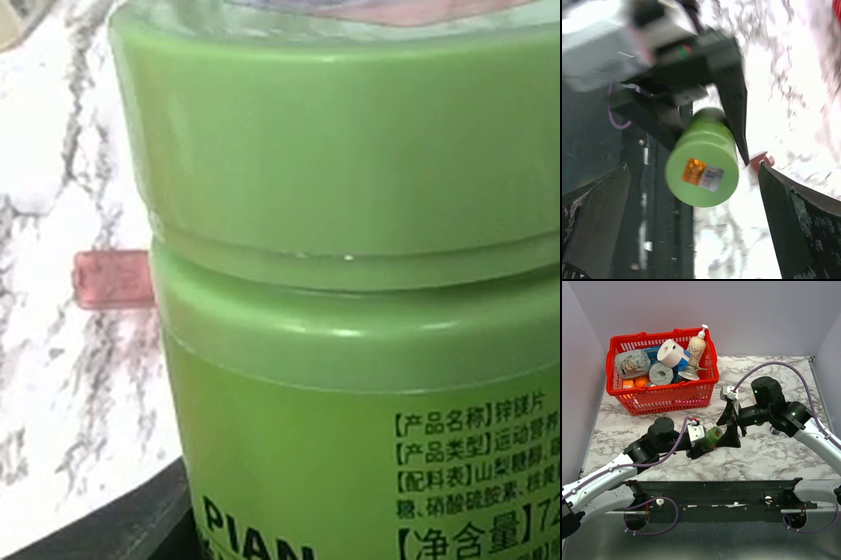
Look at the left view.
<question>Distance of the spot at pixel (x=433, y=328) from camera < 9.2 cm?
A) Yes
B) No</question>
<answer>A) Yes</answer>
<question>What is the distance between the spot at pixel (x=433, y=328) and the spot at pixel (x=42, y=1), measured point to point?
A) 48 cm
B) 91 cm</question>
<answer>A) 48 cm</answer>
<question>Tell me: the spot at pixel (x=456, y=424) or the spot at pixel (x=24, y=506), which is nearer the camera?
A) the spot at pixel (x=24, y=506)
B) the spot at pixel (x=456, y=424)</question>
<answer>B) the spot at pixel (x=456, y=424)</answer>
